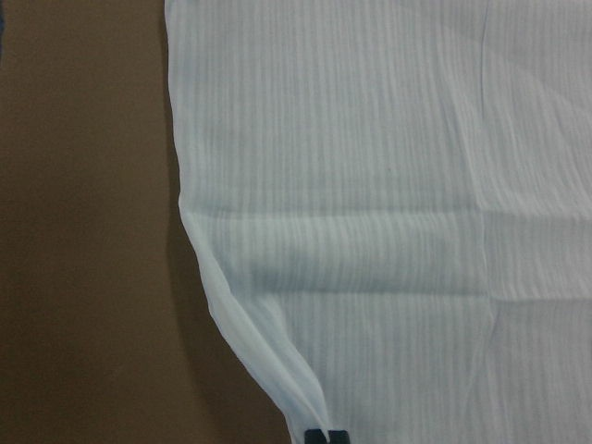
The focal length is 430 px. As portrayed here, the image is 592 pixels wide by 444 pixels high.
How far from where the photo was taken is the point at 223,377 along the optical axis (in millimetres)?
185

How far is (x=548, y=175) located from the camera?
22.8 centimetres

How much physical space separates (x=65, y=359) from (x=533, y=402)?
0.682ft

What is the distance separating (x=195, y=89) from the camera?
217mm

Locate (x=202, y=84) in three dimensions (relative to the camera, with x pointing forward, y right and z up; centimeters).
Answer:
(21.8, -4.8, 7.1)

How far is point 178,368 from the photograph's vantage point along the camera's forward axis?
7.23 inches

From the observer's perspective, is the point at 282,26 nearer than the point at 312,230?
No

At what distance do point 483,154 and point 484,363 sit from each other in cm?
10.5

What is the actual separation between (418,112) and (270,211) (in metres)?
0.097

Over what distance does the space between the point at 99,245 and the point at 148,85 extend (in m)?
0.084

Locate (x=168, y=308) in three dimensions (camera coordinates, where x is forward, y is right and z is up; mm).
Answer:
(189, -56, -37)

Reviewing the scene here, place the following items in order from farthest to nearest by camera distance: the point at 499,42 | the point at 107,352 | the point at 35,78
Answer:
the point at 499,42 → the point at 35,78 → the point at 107,352

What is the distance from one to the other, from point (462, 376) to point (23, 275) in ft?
0.658

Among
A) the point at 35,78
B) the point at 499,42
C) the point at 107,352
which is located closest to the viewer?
the point at 107,352

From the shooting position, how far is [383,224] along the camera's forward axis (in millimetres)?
210

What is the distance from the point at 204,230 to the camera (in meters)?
0.199

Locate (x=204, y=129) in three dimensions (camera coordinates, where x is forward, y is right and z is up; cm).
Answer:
(21.2, -4.5, 4.7)

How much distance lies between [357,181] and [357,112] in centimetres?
3.9

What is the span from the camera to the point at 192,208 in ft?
0.660

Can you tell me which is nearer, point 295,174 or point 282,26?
point 295,174

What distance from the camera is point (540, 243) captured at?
21.7cm

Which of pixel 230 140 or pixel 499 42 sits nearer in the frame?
pixel 230 140

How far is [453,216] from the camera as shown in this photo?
0.215 metres
